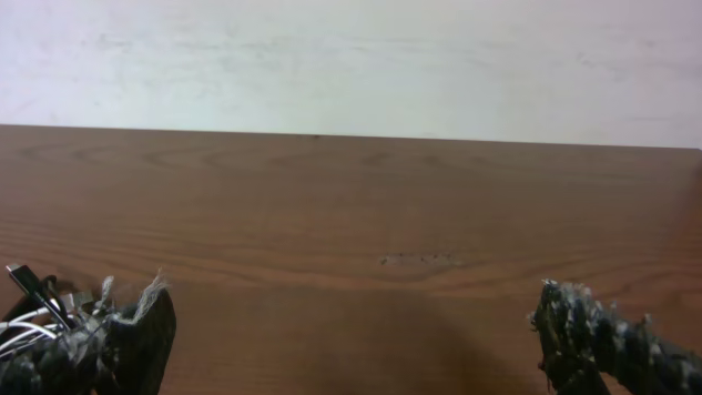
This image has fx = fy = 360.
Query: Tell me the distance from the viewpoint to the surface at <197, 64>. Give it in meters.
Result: 0.554 m.
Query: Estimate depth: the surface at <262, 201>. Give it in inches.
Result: 17.1 in.
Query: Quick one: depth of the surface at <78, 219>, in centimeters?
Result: 39.9 cm.
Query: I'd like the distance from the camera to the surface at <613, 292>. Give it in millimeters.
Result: 321 mm.
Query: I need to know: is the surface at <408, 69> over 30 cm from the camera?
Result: Yes.
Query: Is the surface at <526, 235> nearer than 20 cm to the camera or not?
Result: No.
